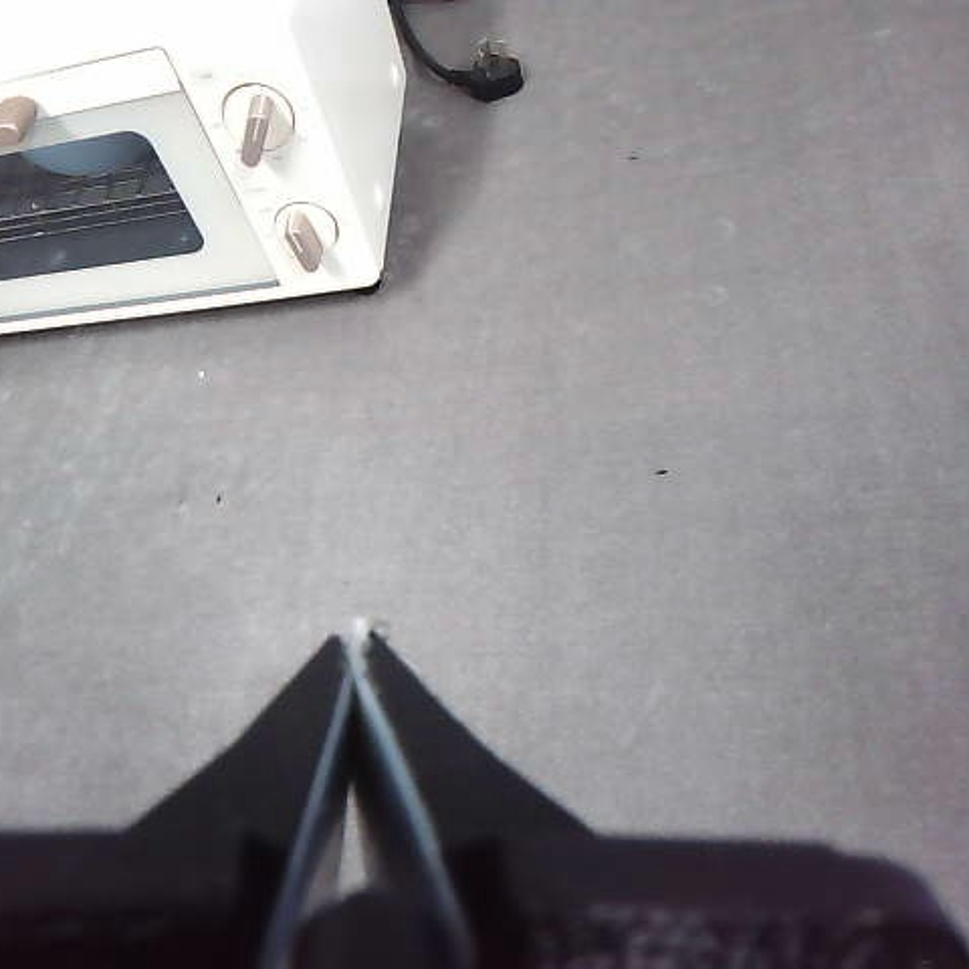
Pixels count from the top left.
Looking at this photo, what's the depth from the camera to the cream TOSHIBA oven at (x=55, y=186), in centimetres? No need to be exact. 54cm
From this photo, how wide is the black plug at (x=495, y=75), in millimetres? 39mm
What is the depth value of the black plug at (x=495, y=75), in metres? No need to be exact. 0.65m
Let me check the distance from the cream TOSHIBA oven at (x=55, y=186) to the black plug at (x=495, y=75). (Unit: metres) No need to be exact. 0.32m
